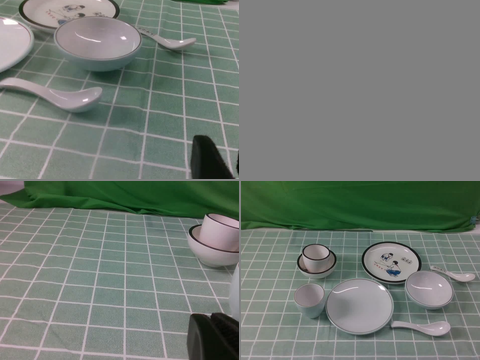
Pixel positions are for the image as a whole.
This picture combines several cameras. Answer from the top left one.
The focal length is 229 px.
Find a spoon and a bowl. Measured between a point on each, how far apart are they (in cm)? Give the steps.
Spoon: pixel (58, 95), depth ≈ 30.2 cm
Bowl: pixel (98, 43), depth ≈ 39.7 cm
Difference in the image plane ≈ 9.5 cm
Depth difference = 39.7 - 30.2 = 9.5 cm
Total distance = √(difference in the image plane² + depth difference²) = √(9.5² + 9.5²) = 13.4 cm
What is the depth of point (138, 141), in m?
0.267
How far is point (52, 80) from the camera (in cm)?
32.9
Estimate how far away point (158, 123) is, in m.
0.291
